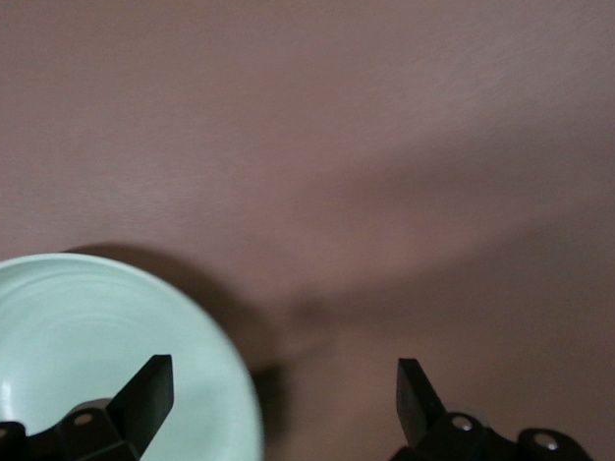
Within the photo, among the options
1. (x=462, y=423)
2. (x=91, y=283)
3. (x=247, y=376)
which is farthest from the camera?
(x=91, y=283)

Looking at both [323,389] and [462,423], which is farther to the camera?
[323,389]

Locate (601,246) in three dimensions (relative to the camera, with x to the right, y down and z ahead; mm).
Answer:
(165, 9, 211)

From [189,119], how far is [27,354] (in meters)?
0.17

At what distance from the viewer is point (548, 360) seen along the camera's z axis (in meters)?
0.22

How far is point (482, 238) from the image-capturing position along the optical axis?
8.33 inches

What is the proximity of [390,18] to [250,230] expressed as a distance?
0.14 m

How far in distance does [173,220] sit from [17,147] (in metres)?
0.10

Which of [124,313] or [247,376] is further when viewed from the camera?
[124,313]

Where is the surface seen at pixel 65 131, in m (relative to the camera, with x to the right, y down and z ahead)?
(-0.134, -0.055, 0.210)

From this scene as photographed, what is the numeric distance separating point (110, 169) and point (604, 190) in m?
0.27

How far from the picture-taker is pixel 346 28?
0.660 ft

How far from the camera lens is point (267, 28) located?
202 millimetres

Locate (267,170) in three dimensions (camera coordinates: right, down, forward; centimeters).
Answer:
(-2.2, -3.3, 21.0)

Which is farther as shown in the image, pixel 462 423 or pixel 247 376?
pixel 247 376

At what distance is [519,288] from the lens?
0.21 meters

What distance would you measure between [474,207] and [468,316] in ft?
0.20

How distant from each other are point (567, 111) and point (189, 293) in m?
0.23

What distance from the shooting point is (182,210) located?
0.21 metres

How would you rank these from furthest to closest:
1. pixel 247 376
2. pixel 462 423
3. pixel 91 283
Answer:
1. pixel 91 283
2. pixel 247 376
3. pixel 462 423

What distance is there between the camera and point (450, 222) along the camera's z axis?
0.21 meters

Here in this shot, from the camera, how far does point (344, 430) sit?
0.23 m

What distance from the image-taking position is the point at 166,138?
209mm
